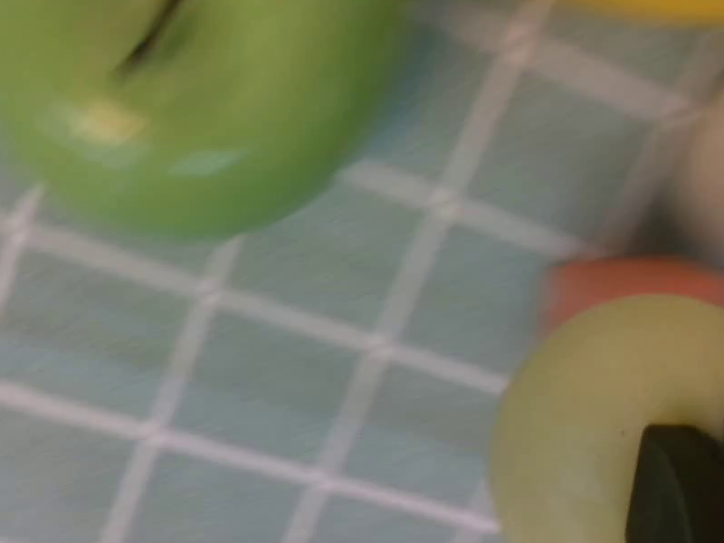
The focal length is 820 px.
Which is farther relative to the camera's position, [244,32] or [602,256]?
[602,256]

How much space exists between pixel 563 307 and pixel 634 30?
6.8 cm

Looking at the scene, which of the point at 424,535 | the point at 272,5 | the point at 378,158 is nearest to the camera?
the point at 272,5

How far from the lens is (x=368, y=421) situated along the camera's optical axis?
213 mm

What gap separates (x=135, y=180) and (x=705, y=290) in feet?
0.445

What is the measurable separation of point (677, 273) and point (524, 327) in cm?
3.9

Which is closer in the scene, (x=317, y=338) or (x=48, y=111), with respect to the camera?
(x=48, y=111)

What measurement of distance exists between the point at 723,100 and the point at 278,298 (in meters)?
0.118

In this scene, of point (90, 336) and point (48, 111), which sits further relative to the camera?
point (90, 336)

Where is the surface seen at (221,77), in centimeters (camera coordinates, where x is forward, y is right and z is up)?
(12.2, -2.1, 2.9)

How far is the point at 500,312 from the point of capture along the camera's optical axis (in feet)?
0.682

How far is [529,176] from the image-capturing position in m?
0.198

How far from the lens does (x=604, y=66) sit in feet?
0.628

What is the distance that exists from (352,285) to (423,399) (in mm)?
37

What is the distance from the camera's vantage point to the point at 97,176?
13.8 cm

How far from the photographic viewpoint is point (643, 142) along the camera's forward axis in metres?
0.198

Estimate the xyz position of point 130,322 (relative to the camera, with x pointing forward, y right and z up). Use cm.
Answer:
(19.8, -5.6, -1.2)

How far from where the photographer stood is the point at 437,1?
184mm

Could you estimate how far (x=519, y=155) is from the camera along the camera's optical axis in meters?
0.196

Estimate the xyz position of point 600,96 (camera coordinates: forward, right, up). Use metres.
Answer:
(0.194, 0.057, 0.042)

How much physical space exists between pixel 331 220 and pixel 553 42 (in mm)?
66

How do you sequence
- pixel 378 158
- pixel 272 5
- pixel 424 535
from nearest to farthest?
pixel 272 5 < pixel 378 158 < pixel 424 535

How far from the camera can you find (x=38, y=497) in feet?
0.681
